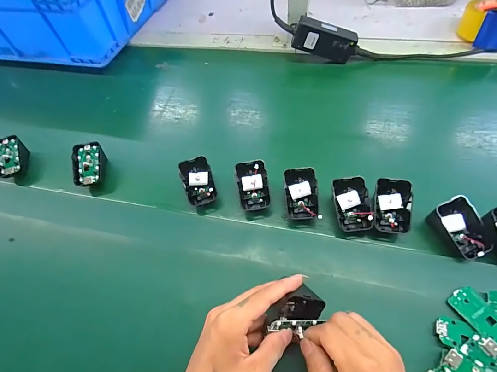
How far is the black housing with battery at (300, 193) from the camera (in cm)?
39.1
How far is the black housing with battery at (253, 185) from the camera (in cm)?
40.5
